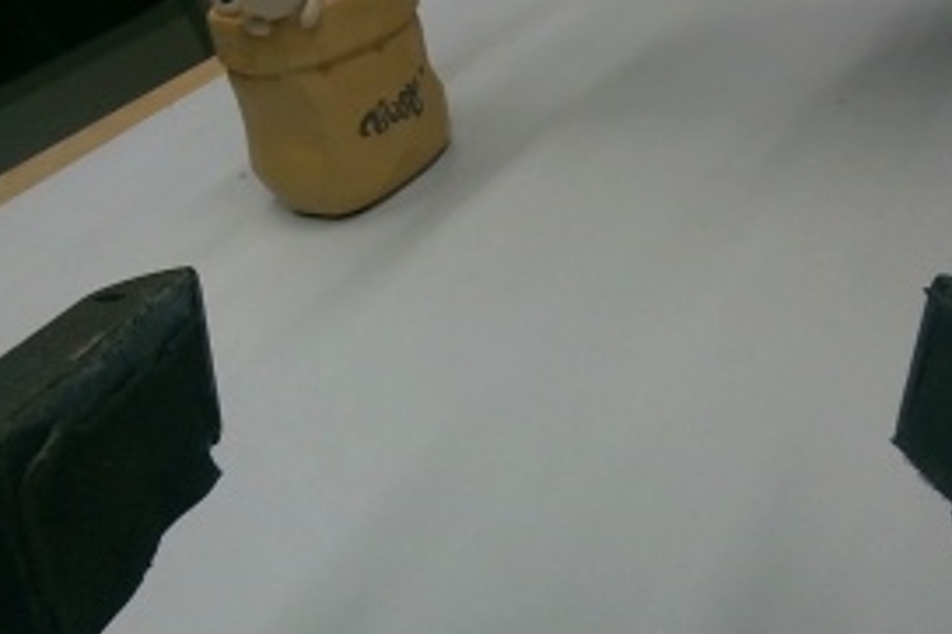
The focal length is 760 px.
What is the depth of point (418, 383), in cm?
22.3
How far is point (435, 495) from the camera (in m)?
0.191
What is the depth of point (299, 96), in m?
0.271
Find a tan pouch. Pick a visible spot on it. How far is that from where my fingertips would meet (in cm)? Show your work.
Where the fingertips would meet: pixel (572, 350), depth ≈ 11.2 cm
Tan pouch: pixel (337, 85), depth ≈ 27.1 cm
Forward = object depth - fingertip depth = 27.1 - 11.2 = 15.9 cm
Right of the fingertips ≈ -6.9 cm
Down from the fingertips ≈ -9.2 cm
Distance = sqrt(forward^2 + right^2 + down^2) = sqrt(15.9^2 + (-6.9)^2 + (-9.2)^2) = 19.6 cm
